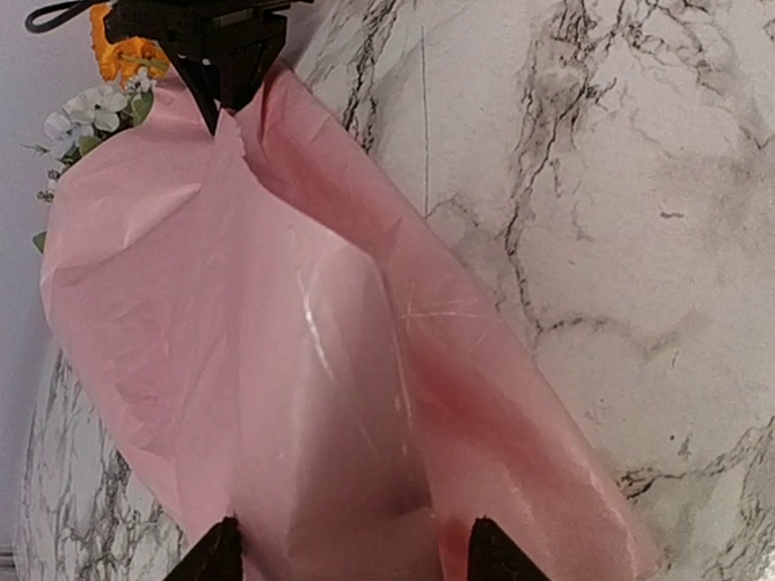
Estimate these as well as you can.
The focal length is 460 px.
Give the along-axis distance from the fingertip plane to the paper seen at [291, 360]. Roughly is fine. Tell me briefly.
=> 12 mm along the approach axis.
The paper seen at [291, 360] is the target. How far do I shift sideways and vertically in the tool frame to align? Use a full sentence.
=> It's 12 mm left and 41 mm up in the gripper's frame.
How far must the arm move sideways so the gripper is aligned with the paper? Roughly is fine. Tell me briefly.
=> Maybe 12 mm left.
